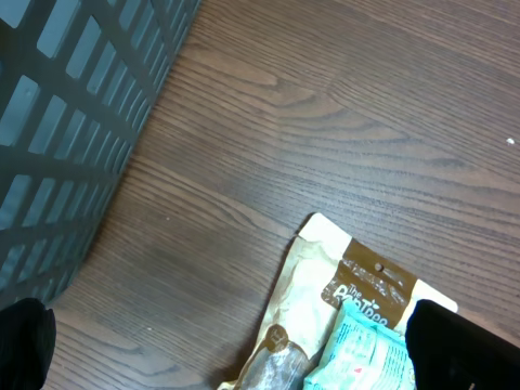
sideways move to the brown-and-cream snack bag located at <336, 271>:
right by 10 cm
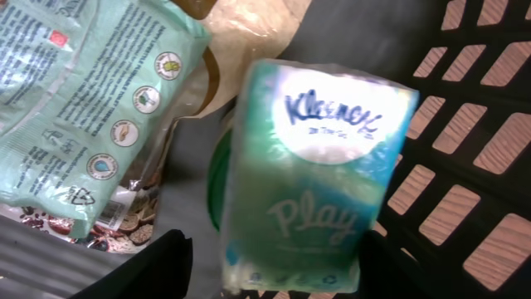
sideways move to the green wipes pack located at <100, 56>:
left by 7 cm
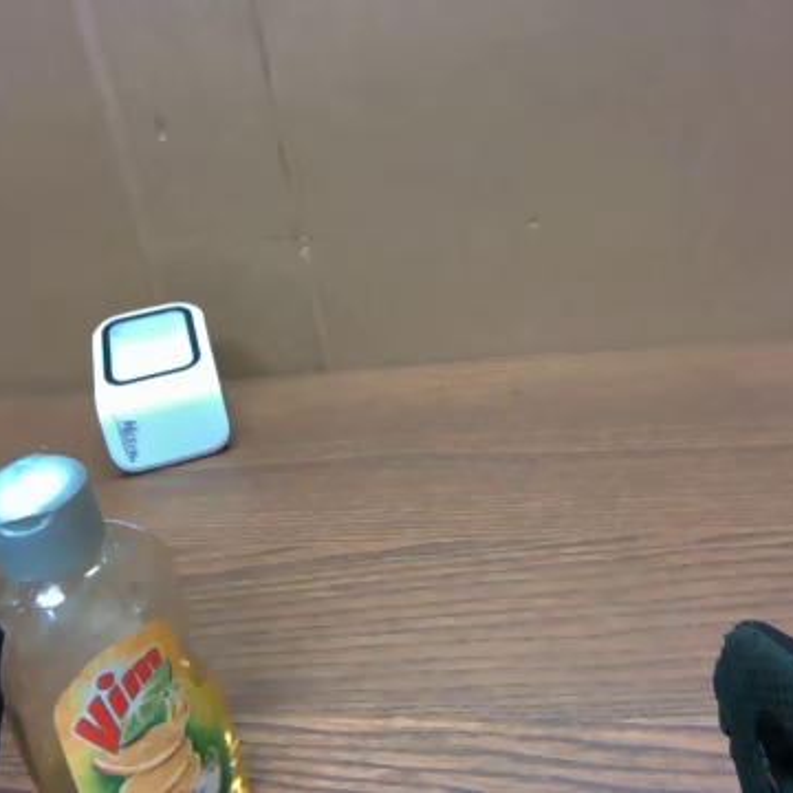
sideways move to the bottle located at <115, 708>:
left by 8 cm
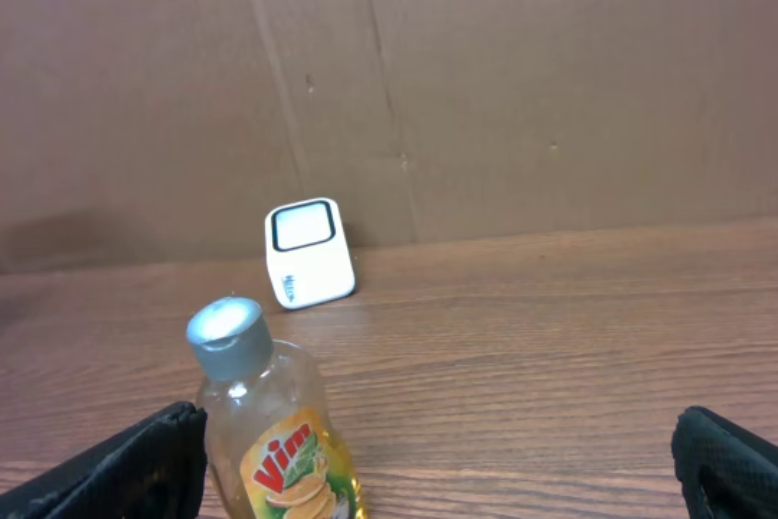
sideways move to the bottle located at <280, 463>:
left by 8 cm
